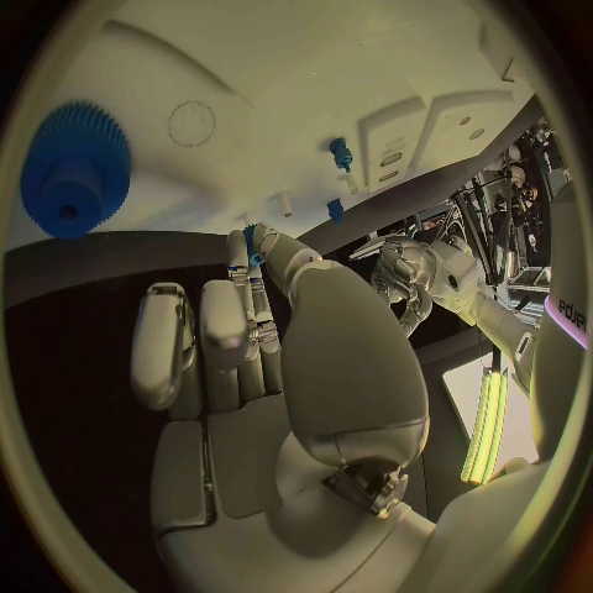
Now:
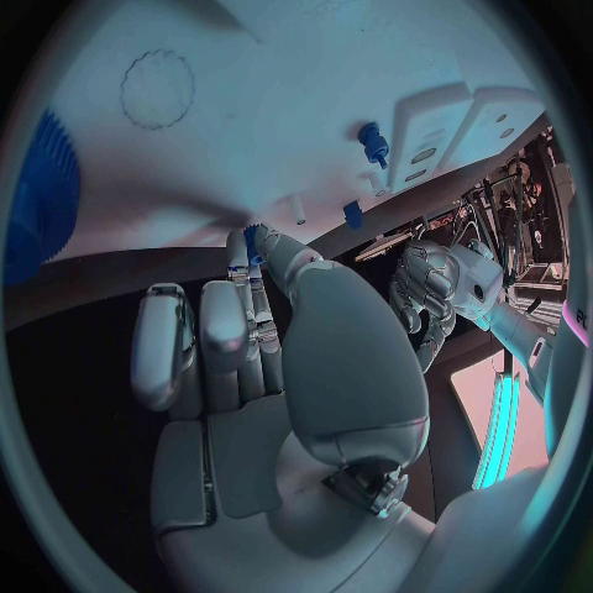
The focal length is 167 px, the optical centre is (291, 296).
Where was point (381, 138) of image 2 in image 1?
[346, 150]
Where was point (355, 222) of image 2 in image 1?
[337, 217]
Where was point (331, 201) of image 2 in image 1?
[314, 199]
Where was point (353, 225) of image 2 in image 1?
[336, 219]
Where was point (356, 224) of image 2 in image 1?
[337, 218]
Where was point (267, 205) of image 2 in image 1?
[261, 201]
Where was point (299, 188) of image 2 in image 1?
[286, 188]
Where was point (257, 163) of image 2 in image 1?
[254, 170]
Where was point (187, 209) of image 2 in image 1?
[201, 201]
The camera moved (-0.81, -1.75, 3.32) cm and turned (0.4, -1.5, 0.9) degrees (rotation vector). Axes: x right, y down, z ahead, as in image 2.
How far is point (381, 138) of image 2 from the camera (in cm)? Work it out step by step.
Same point in image 1: (346, 150)
Lens distortion: too large to triangulate
Estimated depth ~ 7.0 cm
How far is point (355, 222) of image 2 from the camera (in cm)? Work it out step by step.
Same point in image 1: (337, 217)
Lens distortion: too large to triangulate
Estimated depth ~ 17.6 cm
